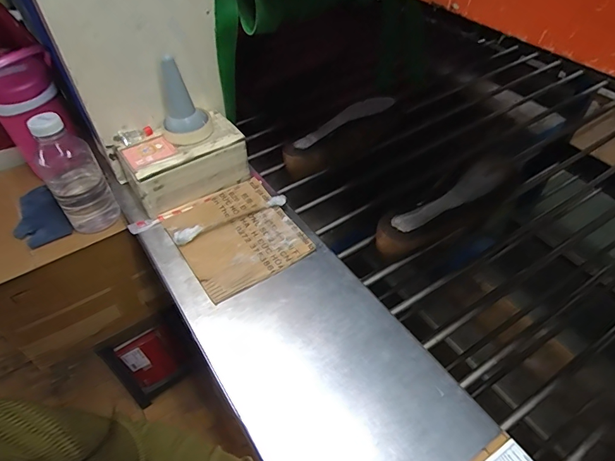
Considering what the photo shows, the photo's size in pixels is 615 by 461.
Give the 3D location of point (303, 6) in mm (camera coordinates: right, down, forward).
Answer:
(-7, -423, 775)

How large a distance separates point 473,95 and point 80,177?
92.1cm

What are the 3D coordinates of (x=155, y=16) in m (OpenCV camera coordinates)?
(-0.241, -0.340, 0.643)

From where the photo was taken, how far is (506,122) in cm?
98.2

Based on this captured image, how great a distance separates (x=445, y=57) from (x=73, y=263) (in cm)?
106.9

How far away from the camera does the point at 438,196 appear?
2.306 ft

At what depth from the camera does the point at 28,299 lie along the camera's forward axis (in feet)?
2.475

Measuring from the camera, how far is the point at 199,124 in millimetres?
684

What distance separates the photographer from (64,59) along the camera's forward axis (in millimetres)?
572

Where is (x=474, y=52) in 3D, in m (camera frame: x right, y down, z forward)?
(0.474, -0.506, 1.187)

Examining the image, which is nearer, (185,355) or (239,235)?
(239,235)

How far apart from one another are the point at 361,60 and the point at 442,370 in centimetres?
76.4

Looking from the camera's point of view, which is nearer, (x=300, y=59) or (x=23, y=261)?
(x=23, y=261)

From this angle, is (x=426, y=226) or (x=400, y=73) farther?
(x=400, y=73)

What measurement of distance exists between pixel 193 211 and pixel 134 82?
244 millimetres

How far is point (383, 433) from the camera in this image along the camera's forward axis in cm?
45.5

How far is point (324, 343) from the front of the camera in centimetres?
53.0

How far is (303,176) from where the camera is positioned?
2.674 feet

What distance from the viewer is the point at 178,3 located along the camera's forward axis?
0.654m

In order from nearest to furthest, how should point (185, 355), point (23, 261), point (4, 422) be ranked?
point (4, 422)
point (23, 261)
point (185, 355)

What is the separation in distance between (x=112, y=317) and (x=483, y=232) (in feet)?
3.350

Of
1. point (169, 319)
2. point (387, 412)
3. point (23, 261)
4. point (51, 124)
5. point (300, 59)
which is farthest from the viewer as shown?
point (169, 319)

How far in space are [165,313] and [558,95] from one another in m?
1.187
